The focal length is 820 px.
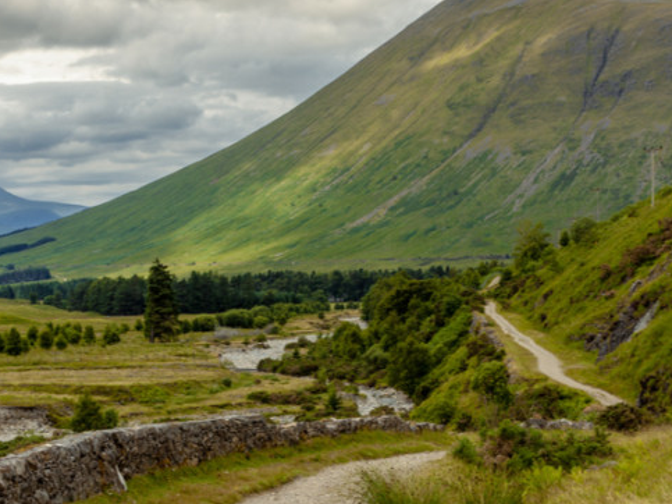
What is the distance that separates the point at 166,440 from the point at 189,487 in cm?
214

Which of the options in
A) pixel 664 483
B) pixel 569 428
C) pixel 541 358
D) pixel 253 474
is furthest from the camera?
pixel 541 358

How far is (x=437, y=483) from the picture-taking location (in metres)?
20.8

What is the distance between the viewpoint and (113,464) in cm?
2358

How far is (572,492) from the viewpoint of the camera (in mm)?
19933

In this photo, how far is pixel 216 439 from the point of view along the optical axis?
31.6 m

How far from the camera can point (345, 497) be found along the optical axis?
89.1 feet

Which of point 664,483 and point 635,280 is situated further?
point 635,280

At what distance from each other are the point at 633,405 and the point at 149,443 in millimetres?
28495

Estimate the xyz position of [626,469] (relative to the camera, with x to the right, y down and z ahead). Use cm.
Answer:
(737, 554, 2089)

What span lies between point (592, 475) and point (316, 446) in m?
19.0

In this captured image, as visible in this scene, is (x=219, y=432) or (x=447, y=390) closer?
(x=219, y=432)

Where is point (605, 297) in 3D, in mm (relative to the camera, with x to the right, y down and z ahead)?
(23383, 3979, 71849)

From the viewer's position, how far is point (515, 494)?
61.9 feet

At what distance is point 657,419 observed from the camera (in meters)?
38.8

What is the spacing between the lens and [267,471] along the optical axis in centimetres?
3185

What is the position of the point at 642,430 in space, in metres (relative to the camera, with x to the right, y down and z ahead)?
(12.88, 7.56, 34.76)

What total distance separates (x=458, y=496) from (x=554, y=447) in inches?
301

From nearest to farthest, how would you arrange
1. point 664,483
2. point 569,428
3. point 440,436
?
1. point 664,483
2. point 569,428
3. point 440,436

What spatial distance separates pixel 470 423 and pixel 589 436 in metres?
33.9

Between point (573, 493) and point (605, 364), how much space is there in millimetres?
41959

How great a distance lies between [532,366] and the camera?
62.3m

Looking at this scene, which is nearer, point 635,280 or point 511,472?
point 511,472
